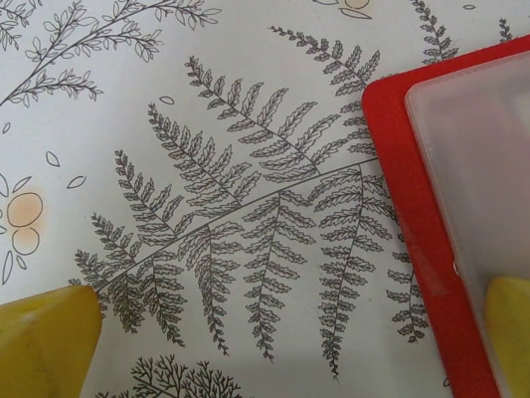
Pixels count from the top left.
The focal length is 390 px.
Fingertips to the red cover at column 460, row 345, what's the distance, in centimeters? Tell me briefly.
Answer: Close to 4 centimeters.
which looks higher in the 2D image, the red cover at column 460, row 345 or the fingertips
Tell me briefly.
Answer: In the 2D image, the fingertips appear higher than the red cover at column 460, row 345.
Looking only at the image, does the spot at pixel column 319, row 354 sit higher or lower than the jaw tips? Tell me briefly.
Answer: In the image, the spot at pixel column 319, row 354 appears lower than the jaw tips.
